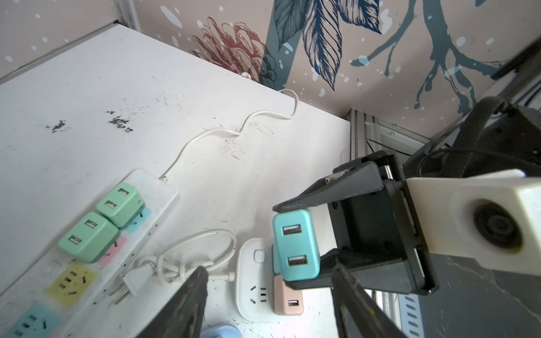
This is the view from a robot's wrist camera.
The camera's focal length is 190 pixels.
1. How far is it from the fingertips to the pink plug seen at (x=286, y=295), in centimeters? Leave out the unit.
15.7
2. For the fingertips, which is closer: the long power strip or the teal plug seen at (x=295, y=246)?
teal plug
